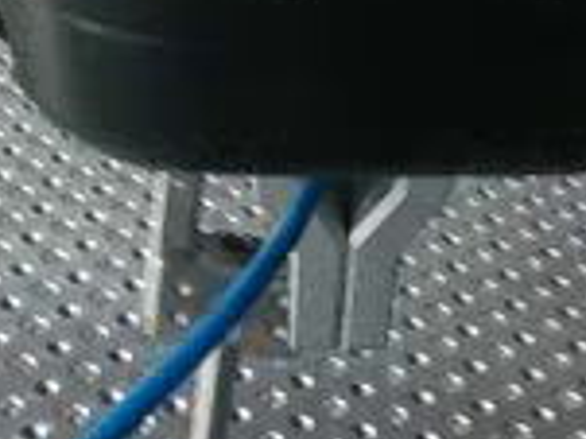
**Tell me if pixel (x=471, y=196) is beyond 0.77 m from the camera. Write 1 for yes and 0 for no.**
0

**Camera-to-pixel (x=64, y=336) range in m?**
0.384 m

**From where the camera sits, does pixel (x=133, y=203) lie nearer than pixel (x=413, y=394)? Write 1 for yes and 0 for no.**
0

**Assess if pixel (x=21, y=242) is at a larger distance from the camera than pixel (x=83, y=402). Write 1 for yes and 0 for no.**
1

